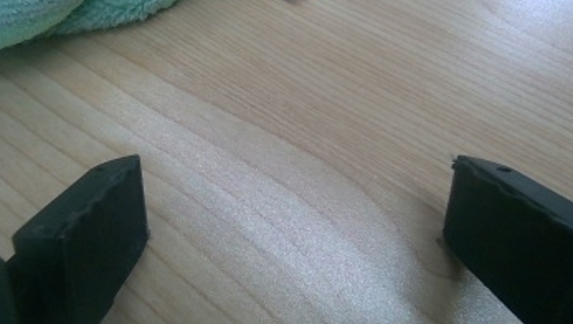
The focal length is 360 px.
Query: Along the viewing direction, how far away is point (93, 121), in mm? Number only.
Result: 114
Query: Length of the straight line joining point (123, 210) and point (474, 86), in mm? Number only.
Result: 120
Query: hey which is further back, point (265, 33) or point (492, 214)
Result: point (265, 33)
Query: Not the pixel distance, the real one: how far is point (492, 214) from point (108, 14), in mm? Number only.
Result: 137
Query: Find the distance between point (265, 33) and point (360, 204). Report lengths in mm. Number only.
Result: 74
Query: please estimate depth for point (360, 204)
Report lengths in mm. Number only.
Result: 107
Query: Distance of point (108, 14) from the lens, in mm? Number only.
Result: 128
